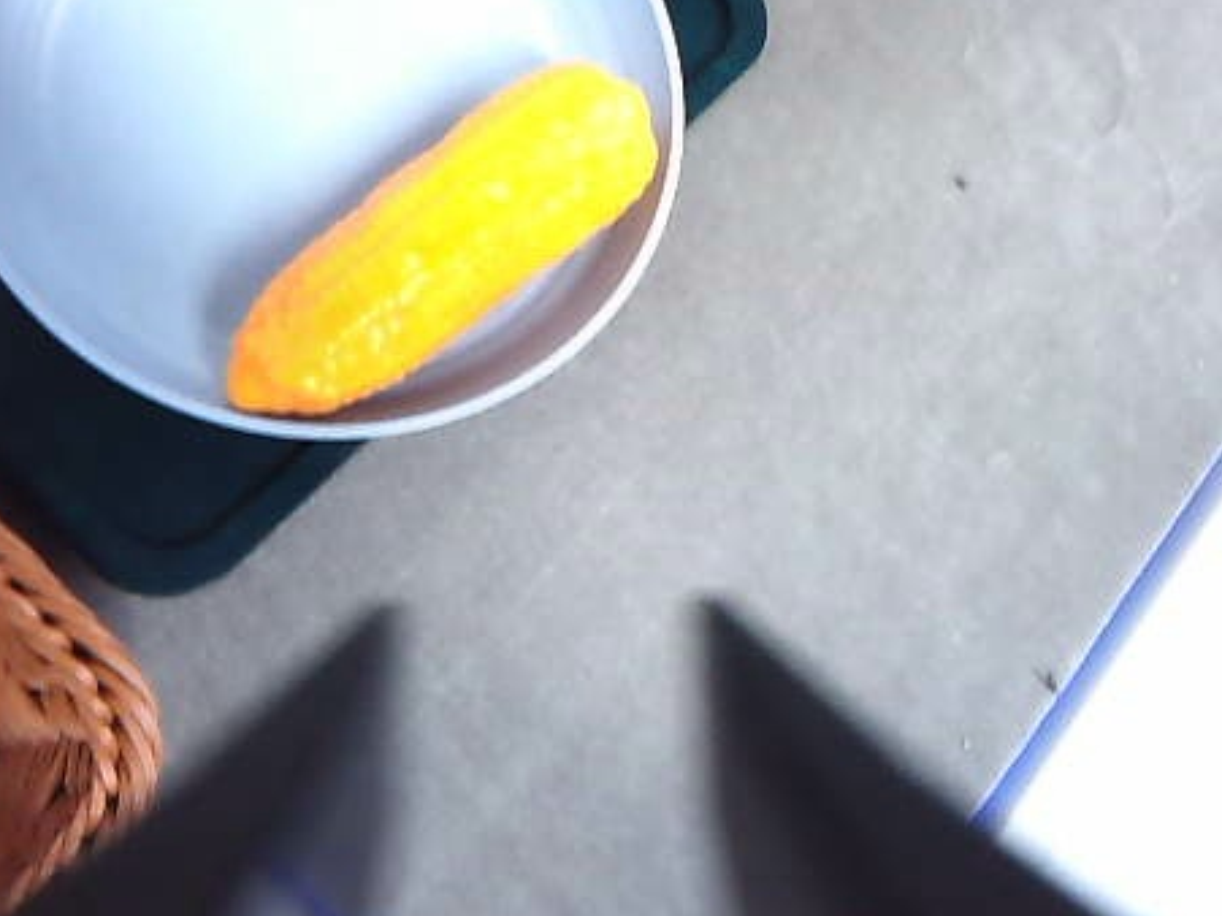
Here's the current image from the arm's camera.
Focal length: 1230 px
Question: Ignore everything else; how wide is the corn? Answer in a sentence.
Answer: The width of the corn is 45 mm.

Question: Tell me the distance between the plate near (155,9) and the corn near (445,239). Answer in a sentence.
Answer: From the plate to the corn it is 118 mm.

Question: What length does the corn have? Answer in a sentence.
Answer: Measured end to end, the corn is approximately 137 mm.

